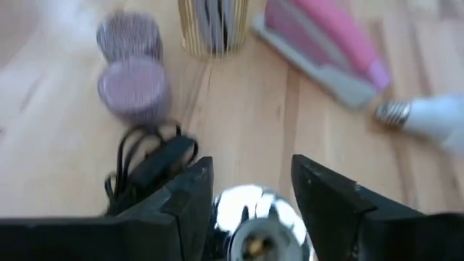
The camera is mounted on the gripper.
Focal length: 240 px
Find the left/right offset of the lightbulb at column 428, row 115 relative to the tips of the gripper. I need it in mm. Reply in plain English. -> Estimate: 178 millimeters to the right.
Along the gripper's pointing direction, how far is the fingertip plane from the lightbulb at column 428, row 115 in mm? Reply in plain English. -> 122 millimeters along the approach axis.
